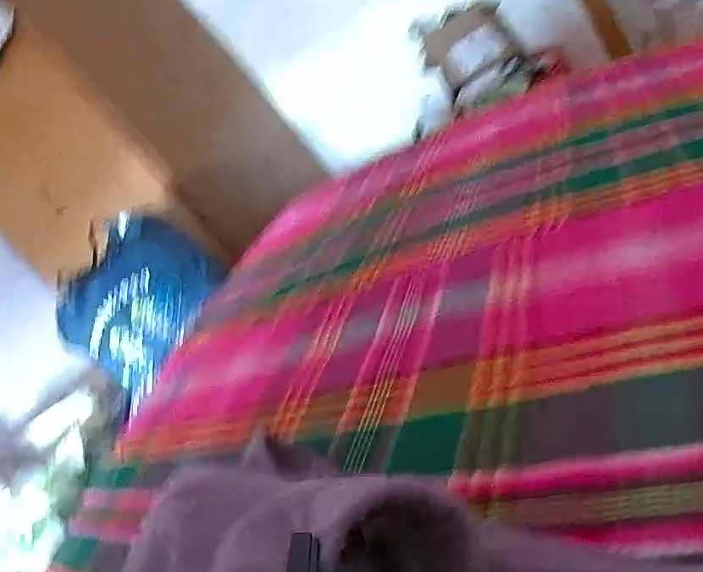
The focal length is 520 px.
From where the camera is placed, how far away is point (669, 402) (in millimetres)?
157

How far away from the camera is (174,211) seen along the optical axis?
1.203m

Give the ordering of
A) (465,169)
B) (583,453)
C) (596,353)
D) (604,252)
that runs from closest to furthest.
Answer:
(583,453)
(596,353)
(604,252)
(465,169)

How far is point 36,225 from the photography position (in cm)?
141.7

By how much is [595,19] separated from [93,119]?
1229 millimetres

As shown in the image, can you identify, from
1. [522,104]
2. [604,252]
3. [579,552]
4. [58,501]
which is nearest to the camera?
[579,552]

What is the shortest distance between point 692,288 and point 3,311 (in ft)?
6.040

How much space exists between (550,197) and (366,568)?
0.933 feet

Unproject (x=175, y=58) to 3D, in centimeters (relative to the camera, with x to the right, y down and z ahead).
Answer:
(-46.5, -65.9, 129.6)

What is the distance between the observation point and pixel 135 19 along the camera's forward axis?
122.3 cm

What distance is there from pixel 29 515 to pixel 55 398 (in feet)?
3.288

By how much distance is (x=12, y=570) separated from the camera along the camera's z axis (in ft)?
2.125

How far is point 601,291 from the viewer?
22.5cm

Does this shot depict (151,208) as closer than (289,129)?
Yes

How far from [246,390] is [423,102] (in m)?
1.185

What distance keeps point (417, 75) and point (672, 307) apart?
1331mm

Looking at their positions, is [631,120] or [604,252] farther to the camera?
[631,120]

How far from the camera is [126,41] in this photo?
1179mm

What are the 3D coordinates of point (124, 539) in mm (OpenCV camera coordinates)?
(-159, 168, 303)

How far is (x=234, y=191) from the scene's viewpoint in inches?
52.22

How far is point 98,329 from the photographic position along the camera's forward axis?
0.831 m

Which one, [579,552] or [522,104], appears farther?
[522,104]

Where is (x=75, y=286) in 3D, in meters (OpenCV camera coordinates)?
(-0.494, -0.021, 0.851)
